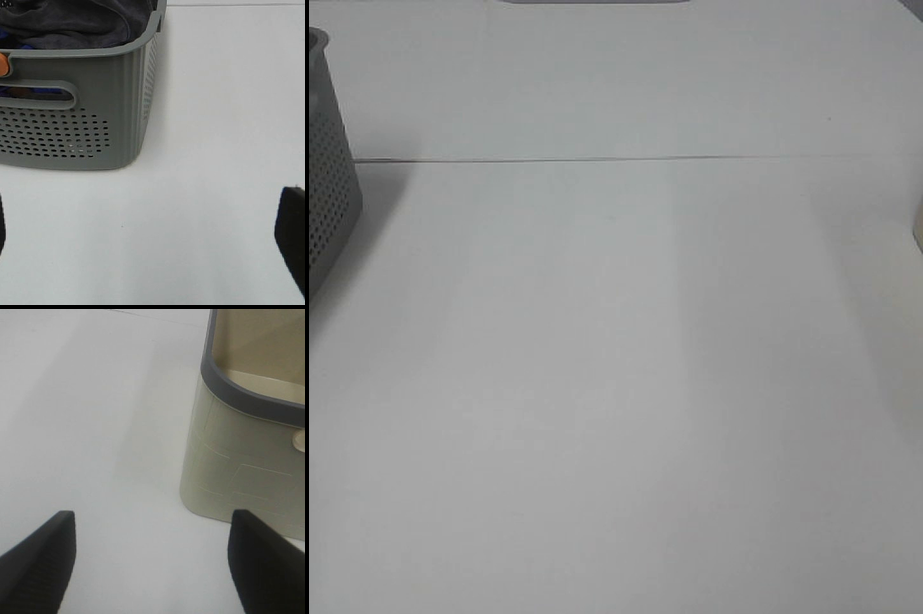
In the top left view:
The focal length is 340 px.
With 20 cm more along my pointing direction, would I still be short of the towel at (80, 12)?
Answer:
Yes.
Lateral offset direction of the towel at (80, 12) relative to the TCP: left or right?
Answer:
Left, judging by the image.
